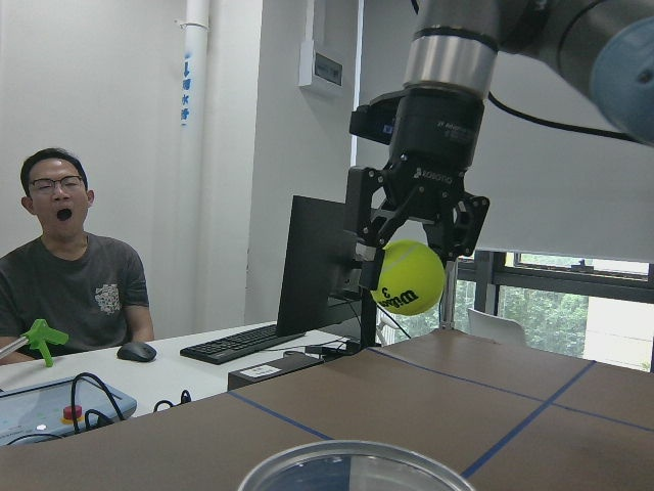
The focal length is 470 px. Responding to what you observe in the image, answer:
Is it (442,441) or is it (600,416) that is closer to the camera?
(442,441)

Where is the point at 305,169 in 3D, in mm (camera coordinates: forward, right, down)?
(2729, -127, -450)

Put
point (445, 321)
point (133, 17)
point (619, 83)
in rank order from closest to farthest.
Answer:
1. point (619, 83)
2. point (445, 321)
3. point (133, 17)

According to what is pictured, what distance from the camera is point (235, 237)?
8.155 feet

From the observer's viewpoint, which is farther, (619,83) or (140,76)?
(140,76)

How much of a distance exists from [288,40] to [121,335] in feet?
5.817

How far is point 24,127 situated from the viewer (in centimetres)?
219.5

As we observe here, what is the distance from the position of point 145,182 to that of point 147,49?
2.398 feet

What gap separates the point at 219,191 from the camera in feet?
8.400

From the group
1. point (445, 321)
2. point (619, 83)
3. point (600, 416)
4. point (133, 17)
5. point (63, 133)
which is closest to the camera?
point (619, 83)

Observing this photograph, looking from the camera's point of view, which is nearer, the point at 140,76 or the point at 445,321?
the point at 445,321

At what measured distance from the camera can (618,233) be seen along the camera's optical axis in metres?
2.218

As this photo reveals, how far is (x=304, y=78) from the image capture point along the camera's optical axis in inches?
103.17

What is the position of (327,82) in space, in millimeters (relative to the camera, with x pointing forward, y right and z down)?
(2727, 3, -949)

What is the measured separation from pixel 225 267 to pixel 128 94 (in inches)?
42.32

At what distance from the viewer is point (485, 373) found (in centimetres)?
98.5

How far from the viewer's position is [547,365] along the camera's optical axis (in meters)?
1.076

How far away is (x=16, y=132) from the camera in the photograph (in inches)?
85.49

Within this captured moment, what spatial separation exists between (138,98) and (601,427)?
2.612m

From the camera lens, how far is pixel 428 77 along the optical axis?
1.255ft

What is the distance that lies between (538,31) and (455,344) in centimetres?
93.7

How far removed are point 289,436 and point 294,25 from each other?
2.424m

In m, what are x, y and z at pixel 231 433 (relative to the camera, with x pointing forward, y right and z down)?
(0.644, -0.130, 0.252)
